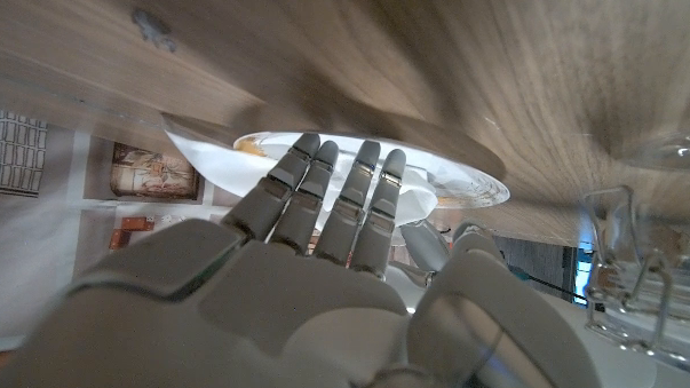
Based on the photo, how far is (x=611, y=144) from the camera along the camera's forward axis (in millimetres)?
123

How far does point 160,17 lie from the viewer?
0.103m

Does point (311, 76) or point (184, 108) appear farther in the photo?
point (184, 108)

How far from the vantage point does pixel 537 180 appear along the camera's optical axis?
201 millimetres

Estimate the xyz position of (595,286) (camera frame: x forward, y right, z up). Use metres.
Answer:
(0.114, 0.119, -0.041)

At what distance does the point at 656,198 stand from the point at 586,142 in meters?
0.132

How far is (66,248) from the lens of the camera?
441 millimetres

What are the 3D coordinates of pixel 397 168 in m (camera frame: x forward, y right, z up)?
(0.144, 0.030, 0.013)

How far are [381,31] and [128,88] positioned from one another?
0.650 feet

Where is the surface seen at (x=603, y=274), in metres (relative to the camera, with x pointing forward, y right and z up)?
(0.113, 0.122, -0.035)

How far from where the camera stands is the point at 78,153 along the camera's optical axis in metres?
0.446

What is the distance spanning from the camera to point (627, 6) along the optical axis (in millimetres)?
59

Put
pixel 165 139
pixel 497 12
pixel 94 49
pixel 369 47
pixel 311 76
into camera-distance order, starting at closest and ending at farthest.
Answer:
pixel 497 12 < pixel 369 47 < pixel 311 76 < pixel 94 49 < pixel 165 139

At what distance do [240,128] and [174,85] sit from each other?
0.219 feet

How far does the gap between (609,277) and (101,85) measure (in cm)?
32.8

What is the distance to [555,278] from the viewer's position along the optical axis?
189.6 cm

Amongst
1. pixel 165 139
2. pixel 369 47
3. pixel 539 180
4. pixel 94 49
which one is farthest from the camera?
pixel 165 139

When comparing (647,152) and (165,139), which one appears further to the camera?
(165,139)

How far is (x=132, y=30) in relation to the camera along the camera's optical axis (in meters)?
0.116

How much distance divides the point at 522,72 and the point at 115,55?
0.646 ft

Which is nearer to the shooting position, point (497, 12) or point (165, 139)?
point (497, 12)

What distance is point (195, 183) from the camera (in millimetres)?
549

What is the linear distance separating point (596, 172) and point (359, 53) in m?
0.176
